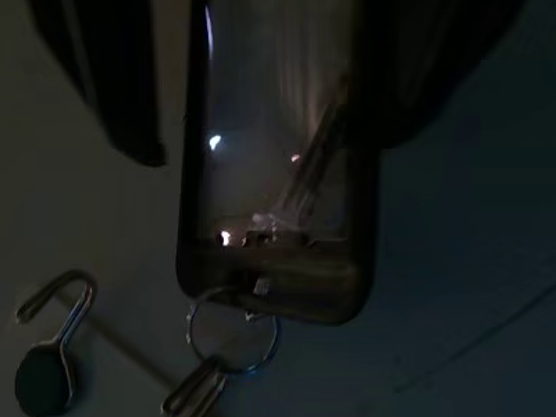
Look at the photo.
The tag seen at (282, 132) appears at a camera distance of 11.5 centimetres.
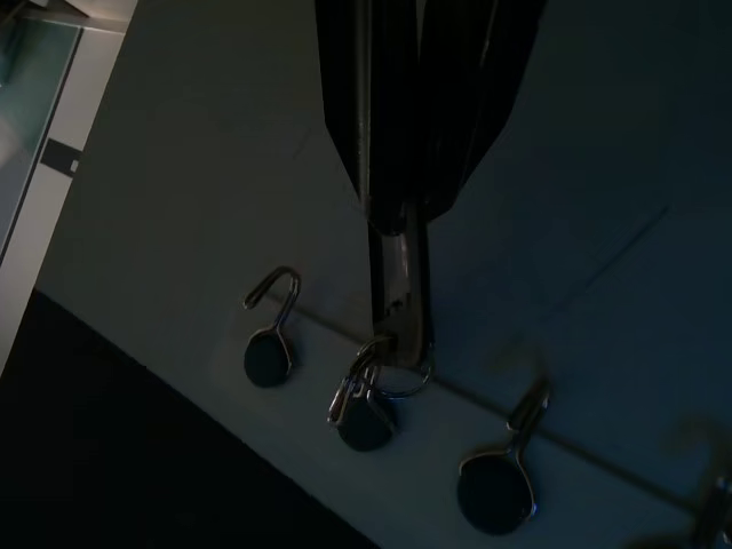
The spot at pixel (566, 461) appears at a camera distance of 11.4 centimetres.
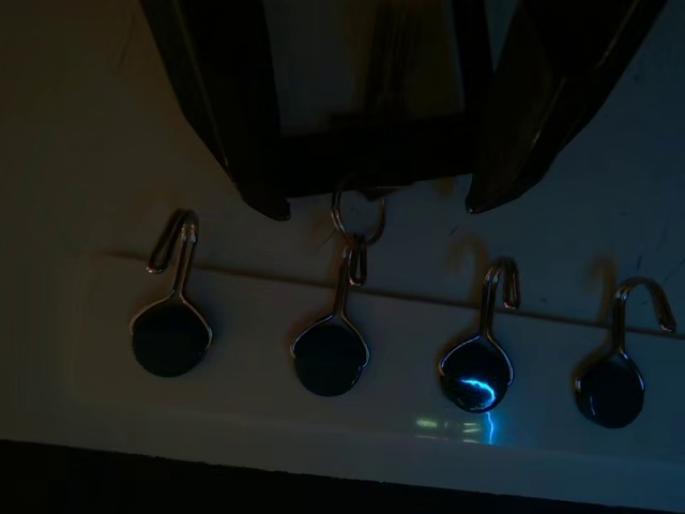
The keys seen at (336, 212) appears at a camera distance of 11.5 centimetres.
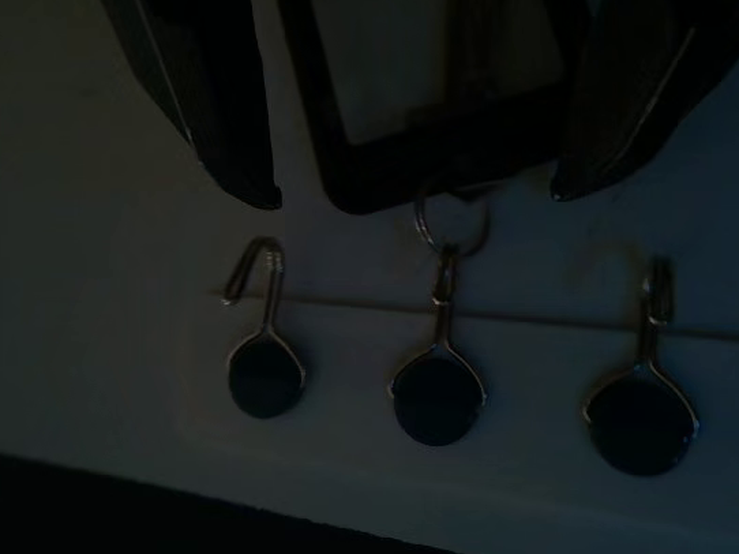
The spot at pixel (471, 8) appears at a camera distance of 12.0 centimetres.
